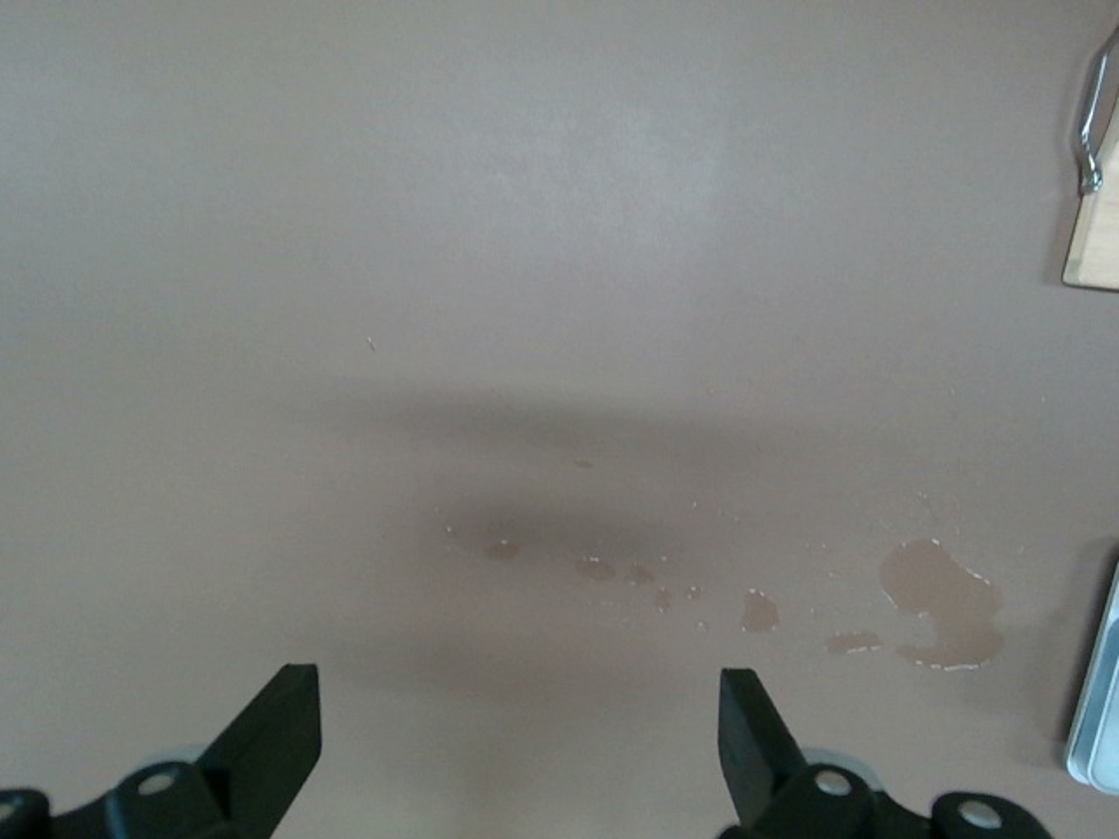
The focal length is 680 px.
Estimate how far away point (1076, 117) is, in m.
0.451
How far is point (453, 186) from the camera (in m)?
0.472
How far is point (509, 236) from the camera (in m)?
0.479
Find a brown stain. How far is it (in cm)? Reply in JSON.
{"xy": [922, 577], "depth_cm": 52.4}
